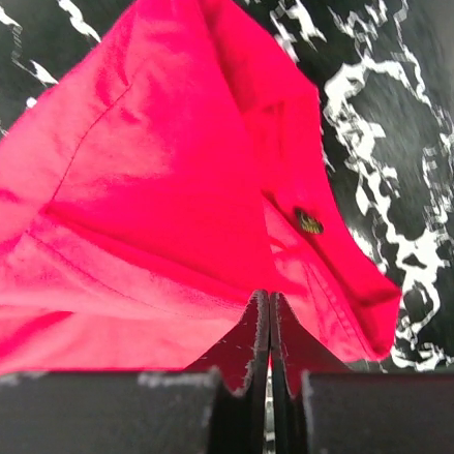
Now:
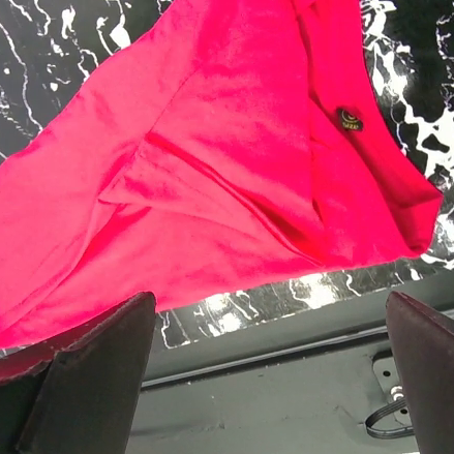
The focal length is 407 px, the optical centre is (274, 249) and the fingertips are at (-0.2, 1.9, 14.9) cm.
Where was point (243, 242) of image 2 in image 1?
[192, 337]
